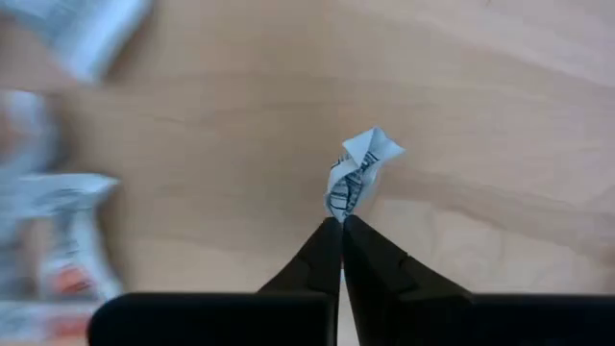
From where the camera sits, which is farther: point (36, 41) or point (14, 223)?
point (14, 223)

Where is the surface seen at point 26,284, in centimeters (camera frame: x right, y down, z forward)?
(-10.7, 4.2, 11.8)

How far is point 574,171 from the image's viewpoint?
12.6 centimetres

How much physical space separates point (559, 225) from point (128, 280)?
0.602 feet

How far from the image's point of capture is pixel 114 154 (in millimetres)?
103

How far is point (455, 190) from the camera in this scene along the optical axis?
0.406ft

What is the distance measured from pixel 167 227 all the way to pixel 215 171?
2.9 centimetres

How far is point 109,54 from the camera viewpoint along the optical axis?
86mm

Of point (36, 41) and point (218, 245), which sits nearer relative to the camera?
point (36, 41)

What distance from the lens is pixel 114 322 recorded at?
0.036 m

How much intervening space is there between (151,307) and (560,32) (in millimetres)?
138

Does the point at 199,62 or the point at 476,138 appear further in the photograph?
the point at 476,138

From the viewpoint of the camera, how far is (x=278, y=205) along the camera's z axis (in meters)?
0.118

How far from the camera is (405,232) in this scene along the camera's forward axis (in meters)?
0.129

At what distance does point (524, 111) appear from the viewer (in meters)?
0.113

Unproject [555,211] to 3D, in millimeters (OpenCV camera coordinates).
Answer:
(107, 16, 133)

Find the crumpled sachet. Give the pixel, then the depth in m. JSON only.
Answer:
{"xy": [338, 209], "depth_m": 0.117}

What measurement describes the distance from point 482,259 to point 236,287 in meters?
0.109
